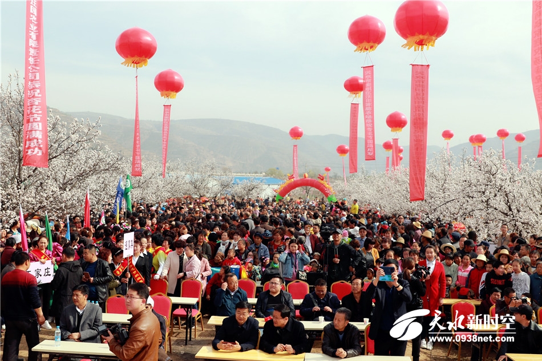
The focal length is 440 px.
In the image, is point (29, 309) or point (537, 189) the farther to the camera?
point (537, 189)

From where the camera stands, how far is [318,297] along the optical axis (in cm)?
715

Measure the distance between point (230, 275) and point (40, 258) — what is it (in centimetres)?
345

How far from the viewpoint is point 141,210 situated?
1947 centimetres

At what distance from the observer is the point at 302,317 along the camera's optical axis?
750 centimetres

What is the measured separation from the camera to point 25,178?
43.9ft

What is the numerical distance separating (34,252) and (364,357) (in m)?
6.07

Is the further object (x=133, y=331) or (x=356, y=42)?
(x=356, y=42)

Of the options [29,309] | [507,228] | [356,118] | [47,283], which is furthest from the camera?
[356,118]

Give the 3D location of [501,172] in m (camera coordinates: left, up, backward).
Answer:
(-8.02, 0.28, -15.30)

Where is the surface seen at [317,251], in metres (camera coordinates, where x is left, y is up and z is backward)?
(-1.13, -1.73, -10.69)

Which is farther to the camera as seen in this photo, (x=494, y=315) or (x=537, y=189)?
(x=537, y=189)

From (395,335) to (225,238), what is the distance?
210 inches

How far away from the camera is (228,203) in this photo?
33.5 m

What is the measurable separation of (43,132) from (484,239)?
12.8 m

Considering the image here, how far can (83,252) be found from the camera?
299 inches

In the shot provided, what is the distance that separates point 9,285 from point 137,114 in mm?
12110

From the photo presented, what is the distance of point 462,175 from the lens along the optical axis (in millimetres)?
19344

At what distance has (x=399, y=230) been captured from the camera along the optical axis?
1312cm

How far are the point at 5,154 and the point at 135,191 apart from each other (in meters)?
13.4

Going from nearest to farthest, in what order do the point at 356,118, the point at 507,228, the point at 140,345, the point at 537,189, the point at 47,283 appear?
the point at 140,345
the point at 47,283
the point at 507,228
the point at 537,189
the point at 356,118

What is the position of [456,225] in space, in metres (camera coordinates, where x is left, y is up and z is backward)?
(-6.03, -1.46, -14.29)

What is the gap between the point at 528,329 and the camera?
573 centimetres
